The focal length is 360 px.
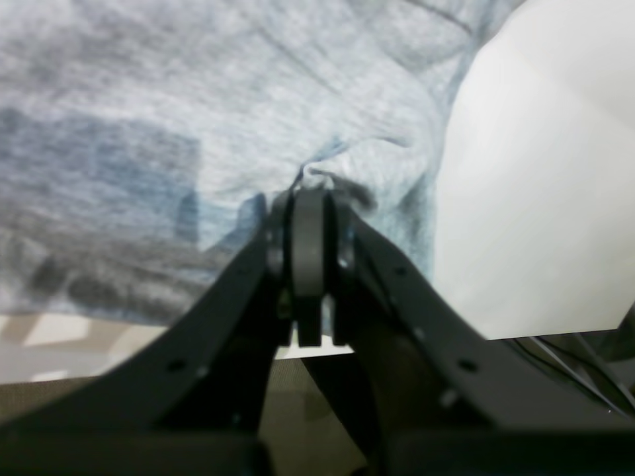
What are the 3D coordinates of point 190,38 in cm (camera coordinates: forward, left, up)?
(10.7, 3.6, 5.8)

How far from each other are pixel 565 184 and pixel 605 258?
0.09 m

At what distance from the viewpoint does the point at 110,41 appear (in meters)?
0.10

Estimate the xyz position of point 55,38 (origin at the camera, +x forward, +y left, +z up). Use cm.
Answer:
(9.7, 6.7, 5.1)

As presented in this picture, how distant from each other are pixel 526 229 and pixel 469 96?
10.0 cm

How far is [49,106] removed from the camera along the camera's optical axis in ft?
0.34

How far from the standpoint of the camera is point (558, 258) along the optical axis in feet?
0.77

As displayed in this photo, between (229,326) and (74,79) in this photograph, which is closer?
(229,326)

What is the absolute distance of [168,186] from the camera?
12.0 centimetres

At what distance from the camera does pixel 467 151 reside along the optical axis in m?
0.17

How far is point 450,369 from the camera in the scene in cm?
5.6

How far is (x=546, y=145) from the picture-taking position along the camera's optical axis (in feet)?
0.61

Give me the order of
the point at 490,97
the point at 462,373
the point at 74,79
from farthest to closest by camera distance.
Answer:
1. the point at 490,97
2. the point at 74,79
3. the point at 462,373

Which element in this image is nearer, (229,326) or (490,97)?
(229,326)

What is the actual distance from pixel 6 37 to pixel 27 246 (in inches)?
2.26

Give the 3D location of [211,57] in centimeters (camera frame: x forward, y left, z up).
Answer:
(11.1, 3.2, 5.4)

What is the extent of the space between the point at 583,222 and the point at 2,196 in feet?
0.95

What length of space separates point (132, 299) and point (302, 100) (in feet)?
0.30

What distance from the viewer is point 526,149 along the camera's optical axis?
0.18 meters

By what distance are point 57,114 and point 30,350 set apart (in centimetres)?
8.1

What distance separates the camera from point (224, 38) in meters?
0.11

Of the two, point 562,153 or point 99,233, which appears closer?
point 99,233

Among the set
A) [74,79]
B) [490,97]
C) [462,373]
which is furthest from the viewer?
[490,97]
